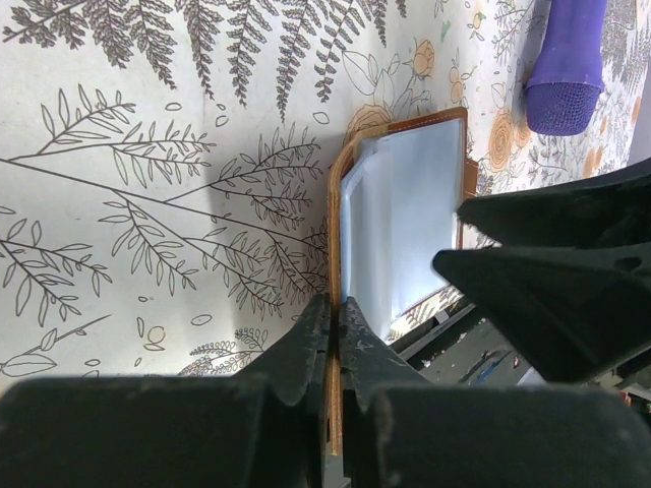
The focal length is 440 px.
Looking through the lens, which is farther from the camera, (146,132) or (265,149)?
(265,149)

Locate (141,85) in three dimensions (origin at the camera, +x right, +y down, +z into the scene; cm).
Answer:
(-5.1, -4.4, 12.3)

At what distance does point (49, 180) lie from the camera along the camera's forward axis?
0.368 feet

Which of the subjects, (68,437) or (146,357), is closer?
(68,437)

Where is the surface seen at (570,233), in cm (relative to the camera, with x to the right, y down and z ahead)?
(12.4, -0.5, 21.6)

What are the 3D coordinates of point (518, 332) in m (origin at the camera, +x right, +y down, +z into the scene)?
(0.086, 0.040, 0.191)

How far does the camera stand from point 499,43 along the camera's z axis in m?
0.270

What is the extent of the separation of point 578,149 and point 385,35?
348 millimetres

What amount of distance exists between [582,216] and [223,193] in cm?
17.0

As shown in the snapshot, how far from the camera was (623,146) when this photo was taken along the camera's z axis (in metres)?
0.611

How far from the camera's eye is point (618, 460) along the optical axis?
0.029m

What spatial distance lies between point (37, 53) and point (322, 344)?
0.095 metres

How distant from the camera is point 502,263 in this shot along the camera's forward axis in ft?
0.590

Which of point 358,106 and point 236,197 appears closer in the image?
point 236,197

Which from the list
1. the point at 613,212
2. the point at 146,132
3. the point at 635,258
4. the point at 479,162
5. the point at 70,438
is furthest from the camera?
the point at 479,162

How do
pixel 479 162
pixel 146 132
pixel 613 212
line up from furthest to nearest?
pixel 479 162 → pixel 613 212 → pixel 146 132

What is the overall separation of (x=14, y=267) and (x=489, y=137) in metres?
0.270

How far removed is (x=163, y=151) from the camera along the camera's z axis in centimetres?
13.2

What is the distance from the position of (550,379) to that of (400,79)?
15.2 centimetres

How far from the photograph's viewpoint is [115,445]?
0.031 m

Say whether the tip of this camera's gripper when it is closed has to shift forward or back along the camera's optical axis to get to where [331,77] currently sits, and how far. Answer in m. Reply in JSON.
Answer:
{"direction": "forward", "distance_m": 0.025}

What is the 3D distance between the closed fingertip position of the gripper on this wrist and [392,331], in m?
0.114

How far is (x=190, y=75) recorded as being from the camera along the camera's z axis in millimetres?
133

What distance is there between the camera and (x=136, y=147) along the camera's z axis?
0.413 feet

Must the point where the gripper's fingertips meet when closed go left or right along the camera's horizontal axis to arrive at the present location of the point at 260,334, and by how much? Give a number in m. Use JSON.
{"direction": "left", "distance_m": 0.029}

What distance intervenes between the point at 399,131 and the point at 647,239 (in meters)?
0.129

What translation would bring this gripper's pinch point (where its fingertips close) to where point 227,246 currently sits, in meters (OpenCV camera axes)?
(-0.037, -0.019, 0.007)
